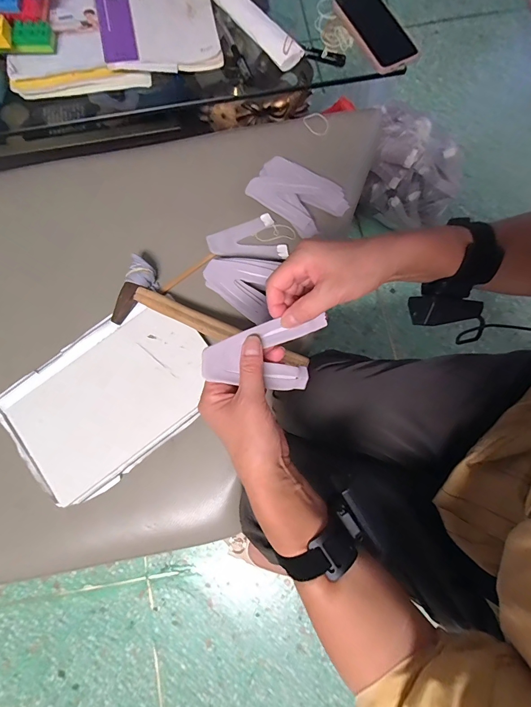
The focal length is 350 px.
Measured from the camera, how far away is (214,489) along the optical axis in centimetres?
48.6

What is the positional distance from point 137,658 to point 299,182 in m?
1.003

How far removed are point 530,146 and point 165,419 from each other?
131.8 centimetres

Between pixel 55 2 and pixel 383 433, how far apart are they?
0.835m

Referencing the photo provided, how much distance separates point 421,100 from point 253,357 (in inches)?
47.27

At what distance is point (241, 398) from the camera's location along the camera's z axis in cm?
29.1

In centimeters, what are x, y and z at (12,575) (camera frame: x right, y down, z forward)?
(-35.0, 30.7, 48.1)

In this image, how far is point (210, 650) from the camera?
0.754 m

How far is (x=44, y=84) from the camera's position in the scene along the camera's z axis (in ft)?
1.737

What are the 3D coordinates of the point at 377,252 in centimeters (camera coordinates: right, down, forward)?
(9.2, -8.3, 28.5)

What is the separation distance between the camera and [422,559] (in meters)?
0.402

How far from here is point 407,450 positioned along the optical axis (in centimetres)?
45.4

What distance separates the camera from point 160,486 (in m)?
0.486

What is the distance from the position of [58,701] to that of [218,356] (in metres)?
0.936

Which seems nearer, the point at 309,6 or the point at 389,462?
the point at 389,462

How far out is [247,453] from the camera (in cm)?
28.4

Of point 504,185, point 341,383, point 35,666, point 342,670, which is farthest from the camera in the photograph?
point 504,185

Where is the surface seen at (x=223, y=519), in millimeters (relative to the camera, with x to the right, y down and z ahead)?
(-58, 231, 484)

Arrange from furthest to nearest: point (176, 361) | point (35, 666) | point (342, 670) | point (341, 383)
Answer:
point (35, 666) → point (176, 361) → point (341, 383) → point (342, 670)

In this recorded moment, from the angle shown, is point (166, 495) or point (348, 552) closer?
point (348, 552)

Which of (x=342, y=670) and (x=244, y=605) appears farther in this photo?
(x=244, y=605)

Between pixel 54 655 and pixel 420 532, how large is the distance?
0.854 metres

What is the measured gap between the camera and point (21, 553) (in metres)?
0.484
